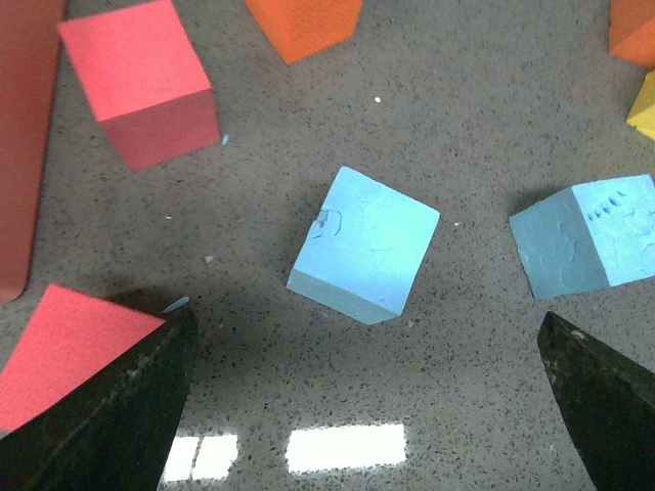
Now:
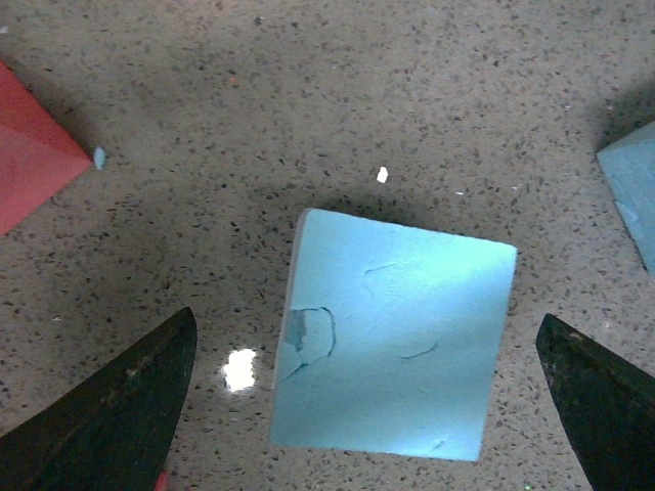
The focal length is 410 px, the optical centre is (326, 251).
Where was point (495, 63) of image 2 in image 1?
[456, 154]
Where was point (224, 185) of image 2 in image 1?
[288, 173]
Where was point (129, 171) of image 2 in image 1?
[237, 151]
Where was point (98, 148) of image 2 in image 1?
[226, 135]
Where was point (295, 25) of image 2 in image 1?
[349, 106]
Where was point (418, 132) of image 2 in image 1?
[404, 177]
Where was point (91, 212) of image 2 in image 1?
[209, 166]
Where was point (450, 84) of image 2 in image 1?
[428, 157]
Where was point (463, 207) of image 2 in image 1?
hidden
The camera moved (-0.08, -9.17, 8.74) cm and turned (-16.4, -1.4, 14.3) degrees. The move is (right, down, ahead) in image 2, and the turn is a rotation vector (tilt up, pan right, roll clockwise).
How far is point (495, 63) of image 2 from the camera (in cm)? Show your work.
Match in image 1: (456, 154)
Lens distortion: small
With the camera's turn undone = (456, 154) rotated by (16.4, 1.4, -14.3) degrees = (437, -20)
Disparity in y = -20 − 63 = -83 px
Pixels from centre = -20 − 251 = -271 px
Depth = (focal length × move down − pixels from centre × move ahead) / disparity = (410 × (-9.17) − (-271) × 8.74) / (-83) = (-3759.7 − (-2368.54)) / (-83) = -1391.16 / (-83) = 16.8 cm
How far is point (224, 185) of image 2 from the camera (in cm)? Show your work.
Match in image 1: (288, 173)
Lens distortion: small
With the camera's turn undone = (288, 173) rotated by (16.4, 1.4, -14.3) degrees = (259, 55)
Disparity in y = 55 − 185 = -130 px
Pixels from centre = 55 − 251 = -196 px
Depth = (focal length × move down − pixels from centre × move ahead) / disparity = (410 × (-9.17) − (-196) × 8.74) / (-130) = (-3759.7 − (-1713.04)) / (-130) = -2046.66 / (-130) = 15.7 cm
